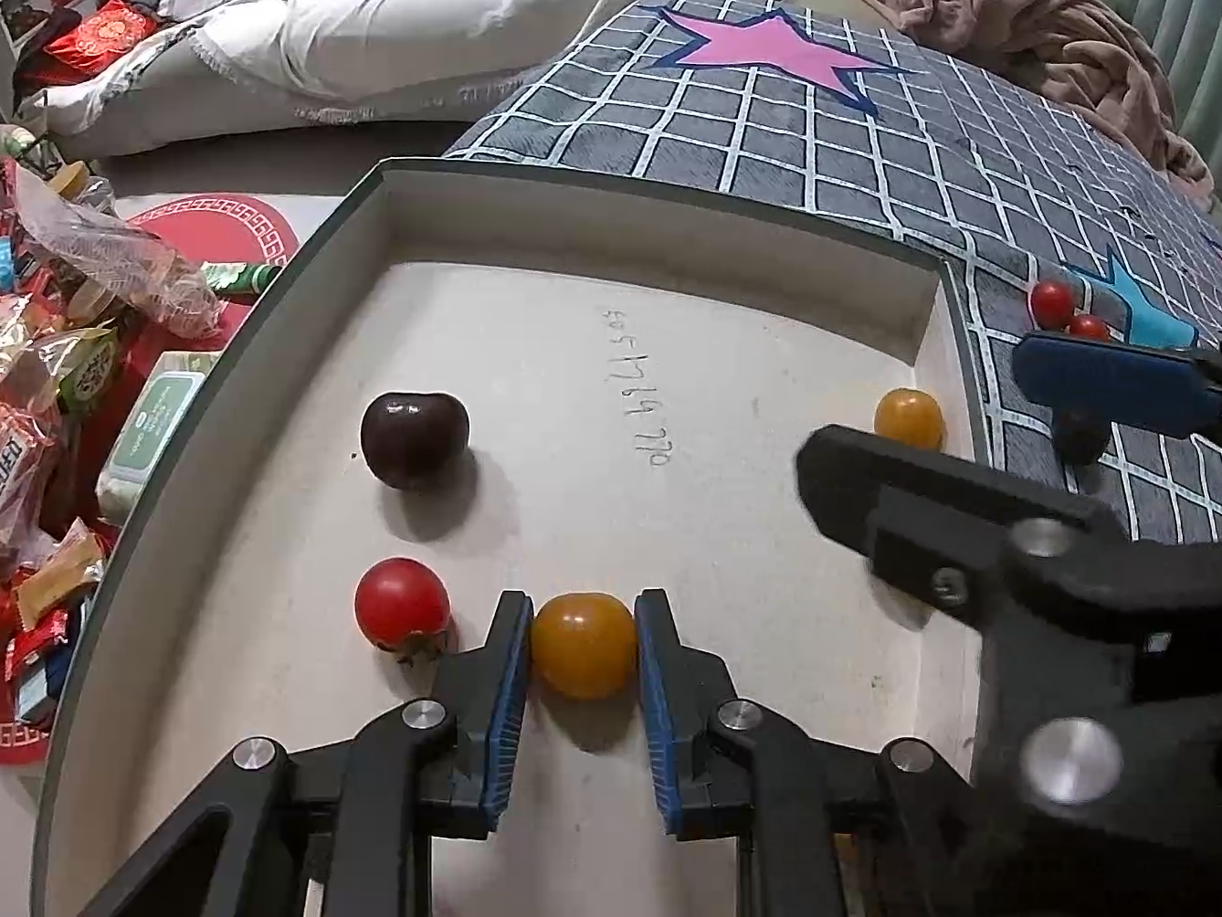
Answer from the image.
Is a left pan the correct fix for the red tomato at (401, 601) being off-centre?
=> Yes.
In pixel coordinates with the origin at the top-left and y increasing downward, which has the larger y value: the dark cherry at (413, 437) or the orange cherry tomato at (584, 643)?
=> The orange cherry tomato.
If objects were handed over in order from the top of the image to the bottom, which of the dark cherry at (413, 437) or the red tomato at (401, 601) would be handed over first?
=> The dark cherry.
